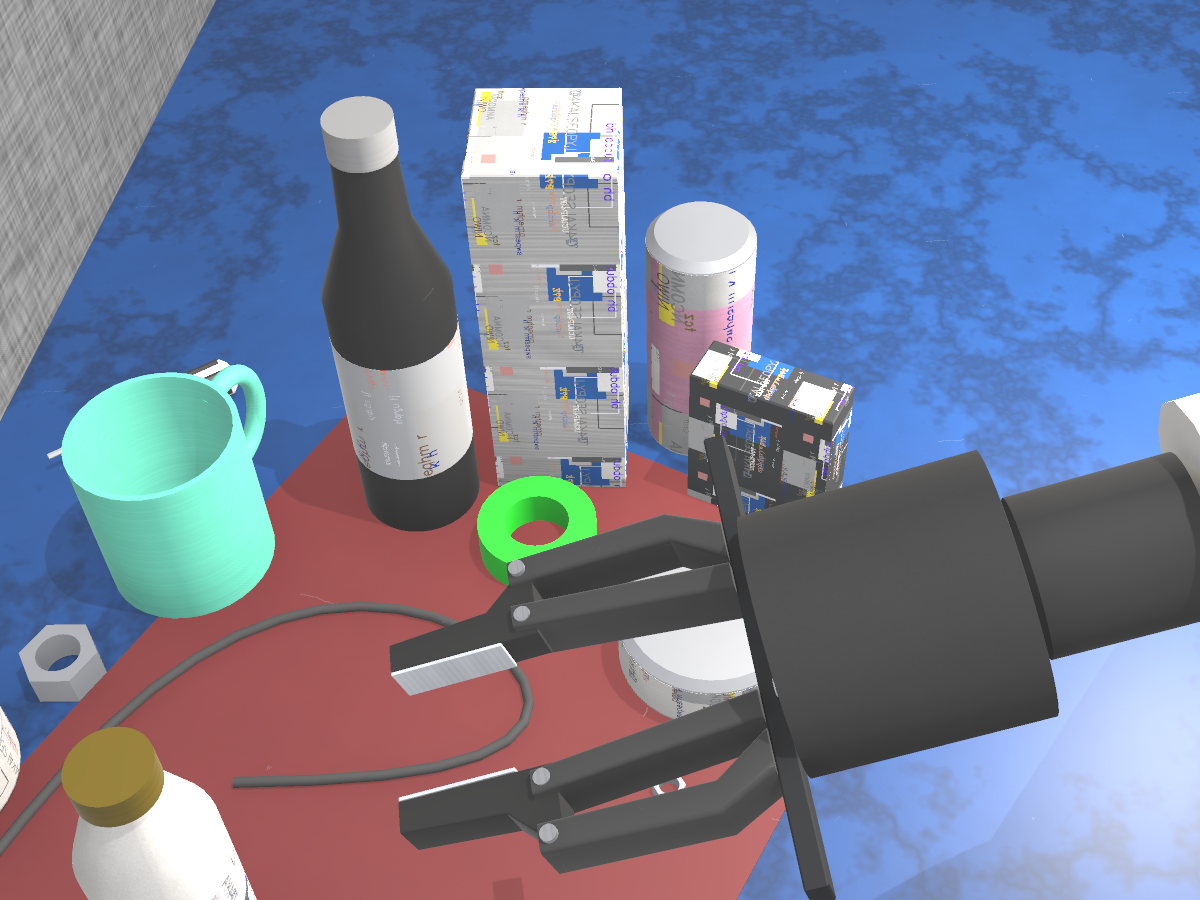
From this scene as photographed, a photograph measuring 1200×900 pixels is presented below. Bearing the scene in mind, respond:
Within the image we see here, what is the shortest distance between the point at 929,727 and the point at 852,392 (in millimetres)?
360

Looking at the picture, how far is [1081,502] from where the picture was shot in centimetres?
36.6

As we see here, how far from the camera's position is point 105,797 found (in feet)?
1.594

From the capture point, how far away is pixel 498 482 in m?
0.788

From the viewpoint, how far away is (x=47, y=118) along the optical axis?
1.427m

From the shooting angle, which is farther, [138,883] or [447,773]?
[447,773]

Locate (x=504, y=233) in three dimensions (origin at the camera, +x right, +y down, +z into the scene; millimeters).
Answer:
(-42, -95, 665)

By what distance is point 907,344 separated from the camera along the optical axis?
0.855 m

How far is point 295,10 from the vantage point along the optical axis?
1113mm

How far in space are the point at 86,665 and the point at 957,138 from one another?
0.626m

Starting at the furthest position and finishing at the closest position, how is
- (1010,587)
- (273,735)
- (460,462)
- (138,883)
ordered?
(460,462) → (273,735) → (138,883) → (1010,587)

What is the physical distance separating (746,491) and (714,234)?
131mm

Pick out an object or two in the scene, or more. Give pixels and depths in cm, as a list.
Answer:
- can [693,304]: 71.8 cm

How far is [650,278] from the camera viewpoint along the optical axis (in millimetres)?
727

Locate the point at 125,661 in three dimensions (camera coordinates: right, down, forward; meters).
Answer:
(-0.226, 0.101, 0.723)

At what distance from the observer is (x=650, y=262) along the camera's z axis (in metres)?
0.719

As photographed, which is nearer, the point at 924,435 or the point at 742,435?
the point at 742,435

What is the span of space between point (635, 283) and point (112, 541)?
0.344 meters
